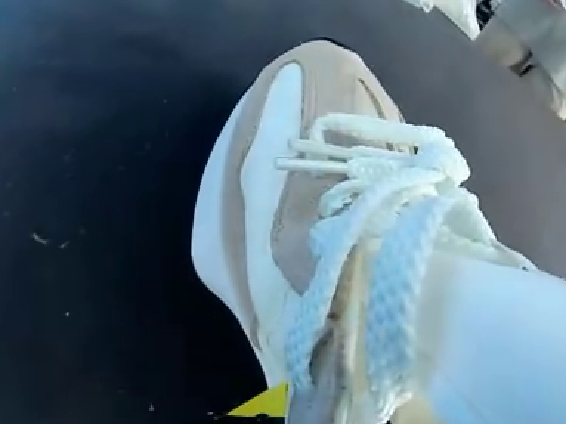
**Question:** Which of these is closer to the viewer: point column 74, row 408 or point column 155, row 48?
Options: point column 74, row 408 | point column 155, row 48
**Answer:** point column 74, row 408

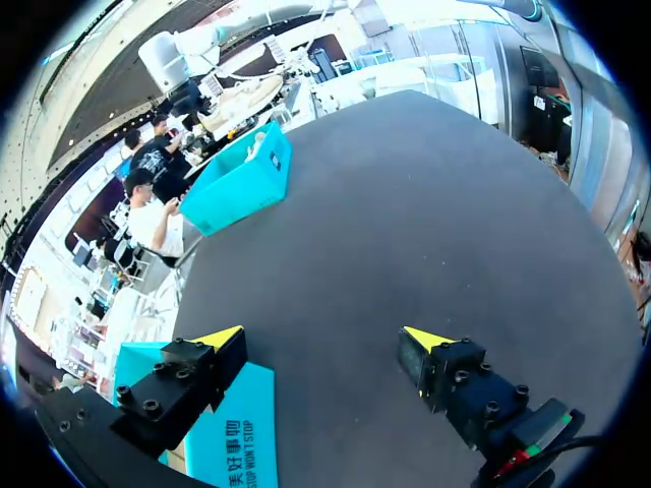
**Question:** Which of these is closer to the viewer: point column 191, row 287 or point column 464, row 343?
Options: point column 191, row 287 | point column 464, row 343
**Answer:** point column 464, row 343

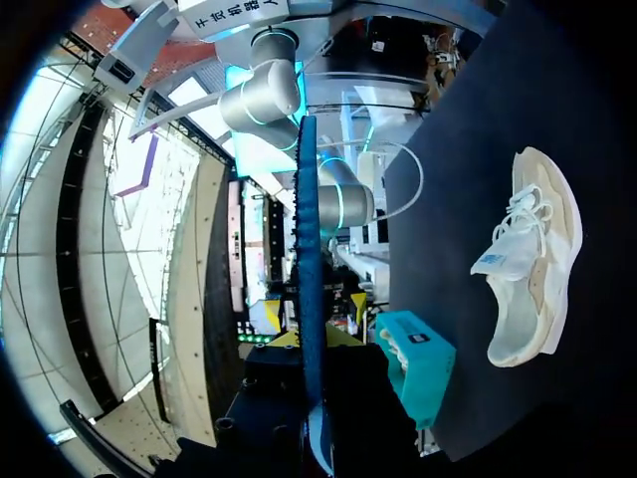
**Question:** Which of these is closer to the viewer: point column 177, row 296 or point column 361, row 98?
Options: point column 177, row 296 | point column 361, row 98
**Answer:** point column 361, row 98

